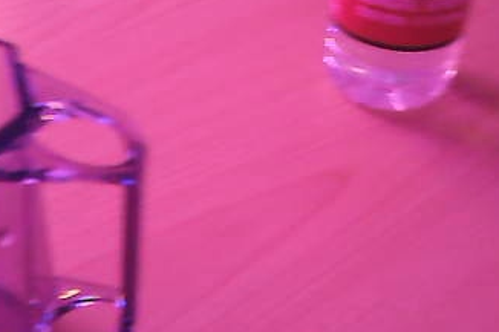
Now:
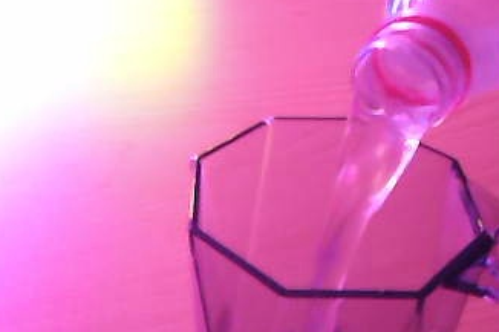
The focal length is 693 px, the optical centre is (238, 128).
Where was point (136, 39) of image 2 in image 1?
out of view
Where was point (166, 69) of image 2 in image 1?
out of view
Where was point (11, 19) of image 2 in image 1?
out of view
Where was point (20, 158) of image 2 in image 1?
out of view
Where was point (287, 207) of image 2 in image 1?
out of view
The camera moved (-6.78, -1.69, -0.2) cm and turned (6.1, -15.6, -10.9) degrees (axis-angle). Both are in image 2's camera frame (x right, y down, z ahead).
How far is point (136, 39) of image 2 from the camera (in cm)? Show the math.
Match in image 1: out of view, so can't triangulate
Depth ≈ 49.9 cm
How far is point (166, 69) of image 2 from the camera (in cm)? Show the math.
Match in image 1: out of view, so can't triangulate
Depth ≈ 46.1 cm
